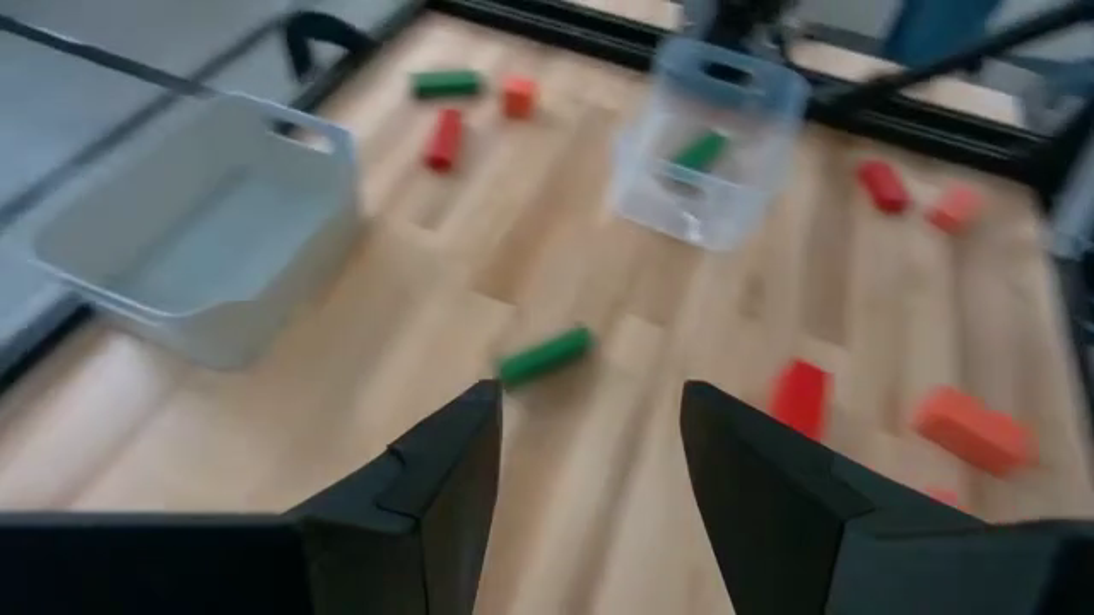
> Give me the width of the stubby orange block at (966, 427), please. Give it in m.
0.040 metres
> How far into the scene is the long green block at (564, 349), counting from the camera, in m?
0.392 metres
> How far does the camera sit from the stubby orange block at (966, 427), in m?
0.380 metres
